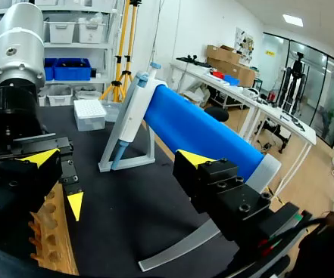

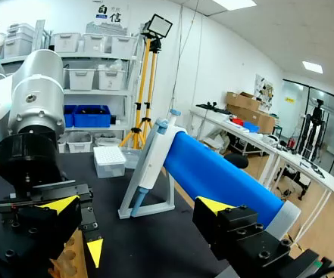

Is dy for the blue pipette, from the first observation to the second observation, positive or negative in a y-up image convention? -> Negative
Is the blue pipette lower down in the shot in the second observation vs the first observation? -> Yes
